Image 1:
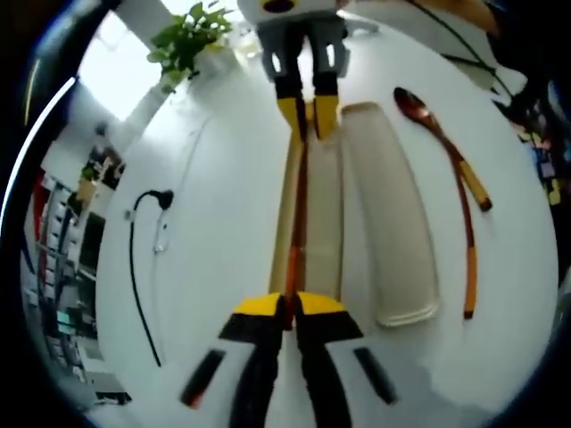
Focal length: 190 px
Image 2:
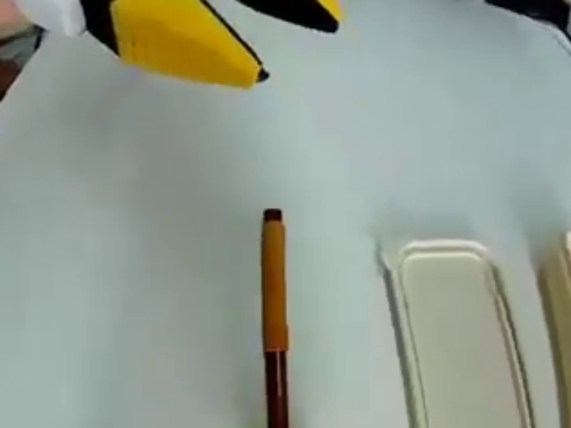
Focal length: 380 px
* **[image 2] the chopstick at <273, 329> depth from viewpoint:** 12.3 cm
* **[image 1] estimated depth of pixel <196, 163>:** 28.6 cm
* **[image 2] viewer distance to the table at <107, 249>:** 14.9 cm
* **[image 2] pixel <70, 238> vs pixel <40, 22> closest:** pixel <40, 22>
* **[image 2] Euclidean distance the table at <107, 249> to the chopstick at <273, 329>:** 8.1 cm
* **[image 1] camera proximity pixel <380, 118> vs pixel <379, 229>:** pixel <379, 229>
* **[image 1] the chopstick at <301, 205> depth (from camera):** 17.1 cm
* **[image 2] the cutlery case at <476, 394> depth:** 12.2 cm
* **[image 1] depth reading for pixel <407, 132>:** 16.7 cm
